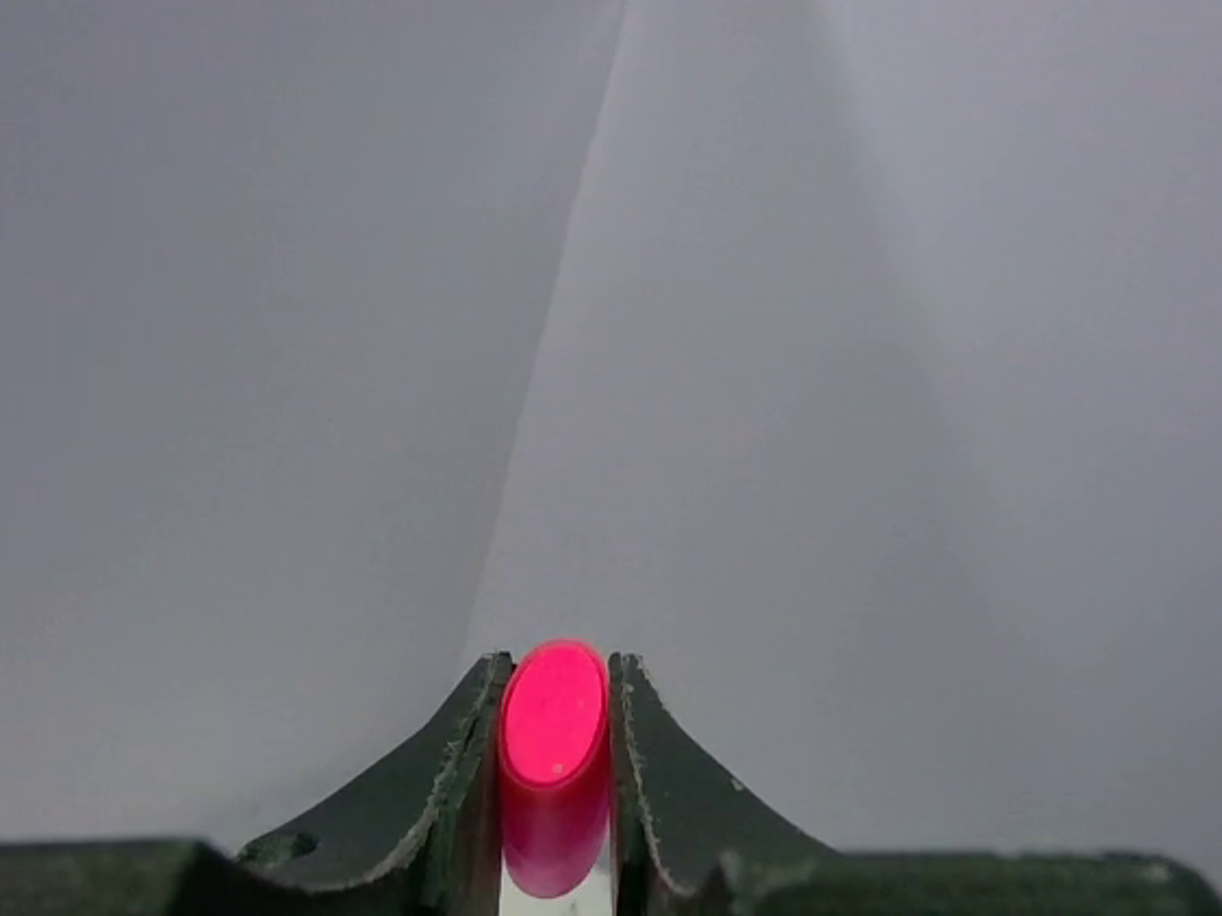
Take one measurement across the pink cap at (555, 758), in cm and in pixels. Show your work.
Actual size ≈ 3.6 cm
Edge pixels: (555, 641), (555, 895)
Size in pixels = 895 - 641 = 254 px
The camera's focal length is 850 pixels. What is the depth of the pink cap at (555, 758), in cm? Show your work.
Depth = focal length · actual size / size in pixels = 850 · 3.6 / 254 = 12.0 cm
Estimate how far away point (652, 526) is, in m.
0.906
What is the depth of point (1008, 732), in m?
0.750
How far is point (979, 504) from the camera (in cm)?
75.2
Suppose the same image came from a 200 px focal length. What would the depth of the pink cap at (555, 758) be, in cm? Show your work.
Depth = focal length · actual size / size in pixels = 200 · 3.6 / 254 = 2.8 cm
